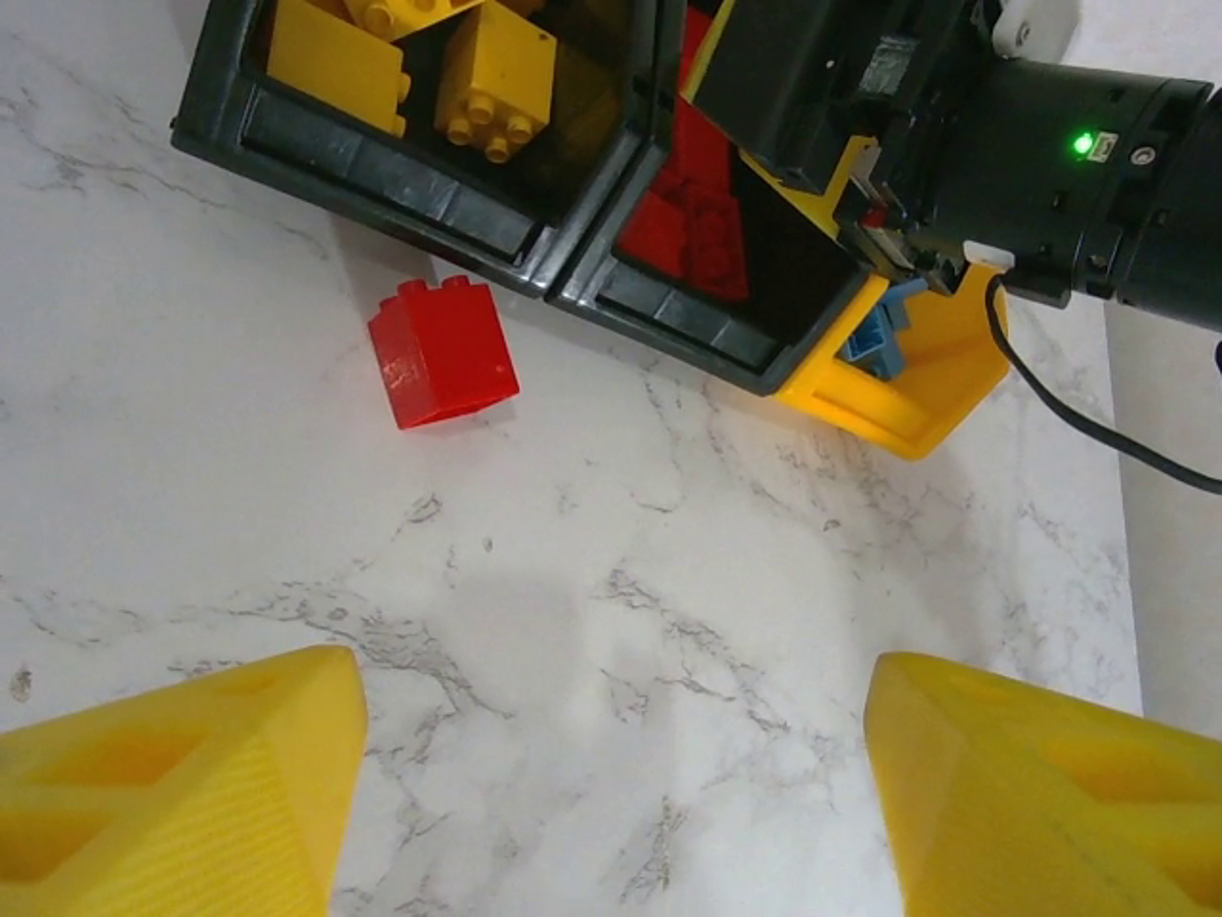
Across the image, toward the yellow lego at (493, 100), which way does the yellow bin at (905, 415) need to go? Left or right?
Left
Answer up or down. In the frame, which way is the yellow lego at (493, 100) from the yellow bin at (905, 415)?
Up
Does sliding the yellow bin at (905, 415) across to the red lego at (440, 342) bring it closer to the camera or take it farther from the camera?
Closer
The yellow bin at (905, 415): which way does the red lego at (440, 342) have to move to get there, right or left?
Right
Is the red lego at (440, 342) less than 20 mm in width? True or false?
False
